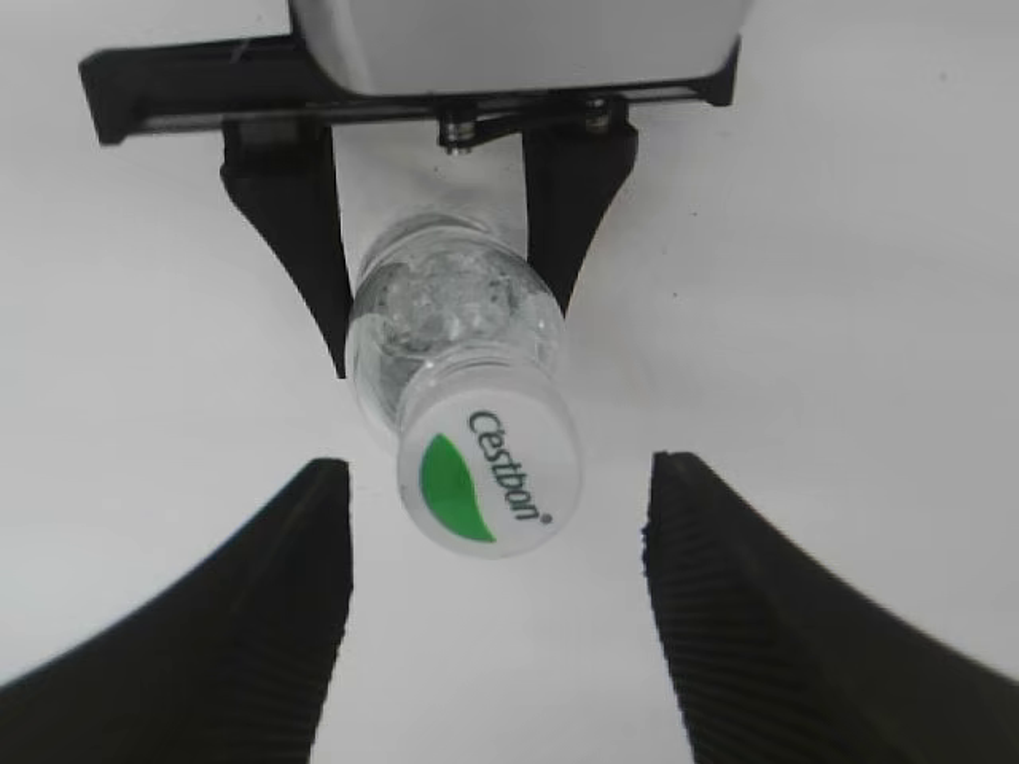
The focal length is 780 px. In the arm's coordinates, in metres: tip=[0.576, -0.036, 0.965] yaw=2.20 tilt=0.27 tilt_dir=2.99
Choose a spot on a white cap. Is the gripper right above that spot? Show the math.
White cap: at (486, 468)
Where the gripper would land: (495, 493)
Error right in the picture ≈ -0.001 m
Error up in the picture ≈ 0.005 m
Picture right, in the arm's axes = (cos(yaw), sin(yaw)) = (cos(2.20), sin(2.20)) = (-0.589, 0.808)
Picture up, in the arm's axes = (-sin(yaw), cos(yaw)) = (-0.808, -0.589)
Move = error right · picture right + error up · picture up = -0.001 · (-0.589, 0.808) + 0.005 · (-0.808, -0.589) = (-0.003, -0.004) m
Goal = tip + move = (0.576, -0.036) + (-0.003, -0.004) = (0.573, -0.040) m
Distance to move = √((-0.003)² + (-0.004)²) = 0.005 m
Lined up (within 0.02 m)? 0.005 < 0.02, so yes
